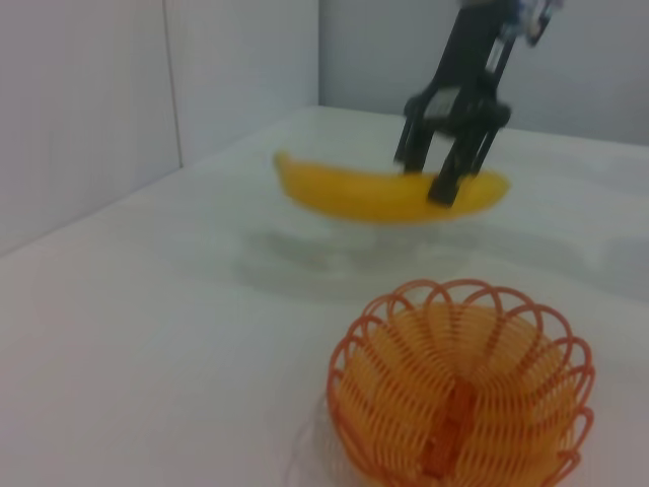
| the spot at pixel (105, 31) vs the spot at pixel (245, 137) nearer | the spot at pixel (105, 31) |
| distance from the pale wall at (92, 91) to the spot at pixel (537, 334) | 427 millimetres |
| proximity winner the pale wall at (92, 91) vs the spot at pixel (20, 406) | the spot at pixel (20, 406) |
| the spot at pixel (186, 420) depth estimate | 346 millimetres |
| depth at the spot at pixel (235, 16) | 730 millimetres |
